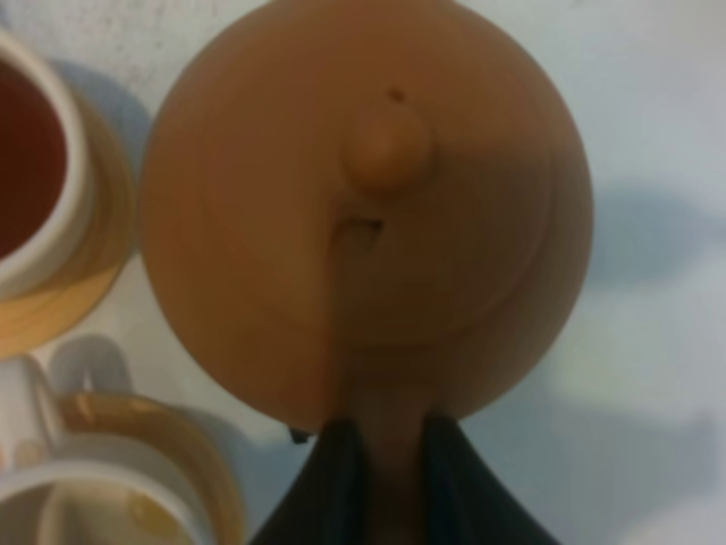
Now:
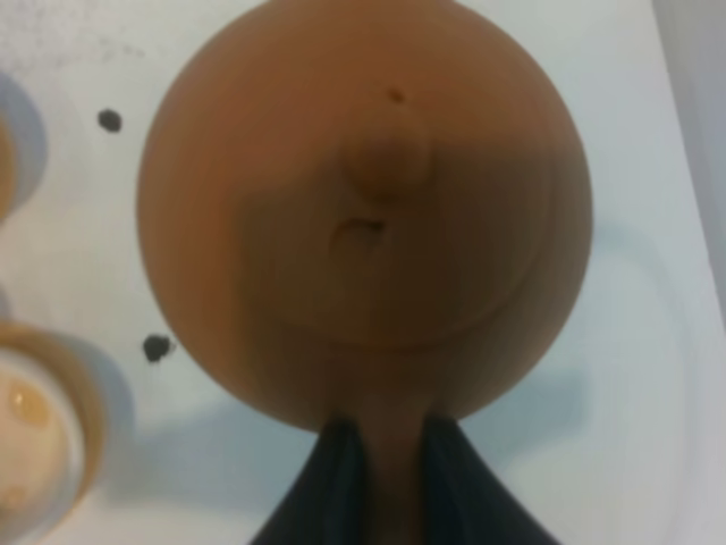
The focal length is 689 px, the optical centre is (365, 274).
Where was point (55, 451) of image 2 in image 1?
out of view
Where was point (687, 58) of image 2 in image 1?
out of view
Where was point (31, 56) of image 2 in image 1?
[156, 74]
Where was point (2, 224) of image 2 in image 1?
[124, 282]
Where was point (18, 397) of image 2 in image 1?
[142, 504]
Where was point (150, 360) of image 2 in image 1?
[294, 445]
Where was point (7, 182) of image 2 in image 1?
[129, 230]
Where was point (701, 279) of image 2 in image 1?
out of view
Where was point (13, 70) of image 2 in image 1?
[135, 93]
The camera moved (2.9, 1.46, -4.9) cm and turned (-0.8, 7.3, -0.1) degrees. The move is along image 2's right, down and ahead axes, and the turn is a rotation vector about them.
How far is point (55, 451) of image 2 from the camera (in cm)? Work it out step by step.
In image 1: out of view, so can't triangulate
Estimated depth ≈ 20.2 cm
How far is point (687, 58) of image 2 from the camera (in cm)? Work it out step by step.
In image 1: out of view, so can't triangulate
Estimated depth ≈ 35.6 cm
